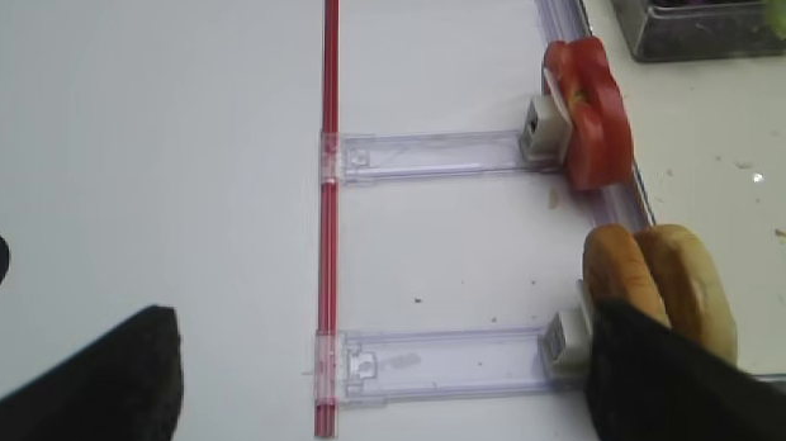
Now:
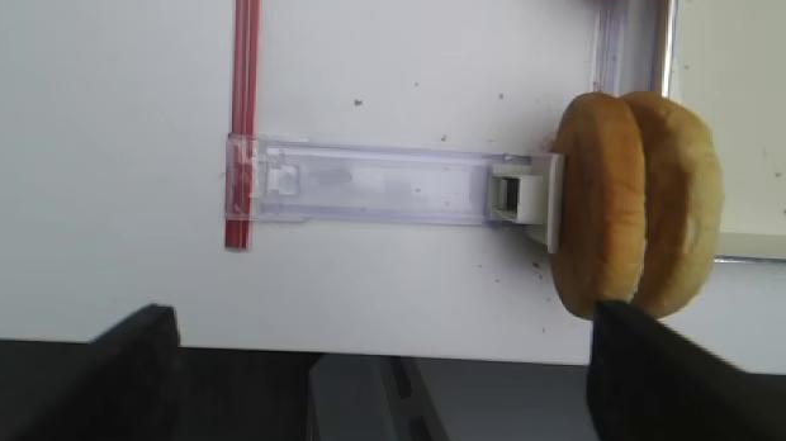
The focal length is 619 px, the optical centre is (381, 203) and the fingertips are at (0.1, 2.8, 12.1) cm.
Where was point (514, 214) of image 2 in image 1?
[563, 351]
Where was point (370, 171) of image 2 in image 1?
[436, 353]
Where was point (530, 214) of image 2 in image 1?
[573, 338]
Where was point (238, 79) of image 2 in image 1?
[323, 293]
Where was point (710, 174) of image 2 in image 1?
[693, 244]
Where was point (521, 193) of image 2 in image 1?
[564, 327]
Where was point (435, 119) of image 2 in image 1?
[483, 306]
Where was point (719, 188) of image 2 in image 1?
[705, 253]
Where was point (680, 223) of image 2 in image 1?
[688, 288]
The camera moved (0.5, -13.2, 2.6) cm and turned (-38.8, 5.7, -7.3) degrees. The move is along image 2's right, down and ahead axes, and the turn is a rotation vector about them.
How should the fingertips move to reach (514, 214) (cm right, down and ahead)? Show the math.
Match in image 1: (563, 351)
Lens distortion: small
Corrected for the turn = (563, 351) rotated by (38.8, -5.7, 7.3) degrees = (512, -67)
Shift in y = -67 - 214 = -281 px
Pixels from centre = -67 - 203 = -270 px
Depth = (focal length * move down - pixels from centre * move ahead) / shift = (619 * (-13.2) - (-270) * 2.6) / (-281) = (-8170.8 - (-702)) / (-281) = -7468.8 / (-281) = 26.6 cm
Right of the camera = (x - centre x) * depth / focal length = (514 - 381) * 26.6 / 619 = 5.7 cm
Down from the camera = (y - centre y) * depth / focal length = (214 - 203) * 26.6 / 619 = 0.5 cm
From the fingertips = (right, down, depth) - fingertips = (5.7, 0.5, 26.6) - (0.1, 2.8, 12.1) = (5.6, -2.3, 14.5) cm
Is that point where the fingertips would close? no
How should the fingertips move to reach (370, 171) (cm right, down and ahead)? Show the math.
Match in image 1: (436, 353)
Lens distortion: small
Corrected for the turn = (436, 353) rotated by (38.8, -5.7, 7.3) degrees = (382, -85)
Shift in y = -85 - 171 = -256 px
Pixels from centre = -85 - 203 = -288 px
Depth = (focal length * move down - pixels from centre * move ahead) / shift = (619 * (-13.2) - (-288) * 2.6) / (-256) = (-8170.8 - (-748.8)) / (-256) = -7422 / (-256) = 29.0 cm
Right of the camera = (x - centre x) * depth / focal length = (370 - 381) * 29.0 / 619 = -0.5 cm
Down from the camera = (y - centre y) * depth / focal length = (171 - 203) * 29.0 / 619 = -1.5 cm
From the fingertips = (right, down, depth) - fingertips = (-0.5, -1.5, 29.0) - (0.1, 2.8, 12.1) = (-0.6, -4.3, 16.9) cm
Is that point where the fingertips would close? no
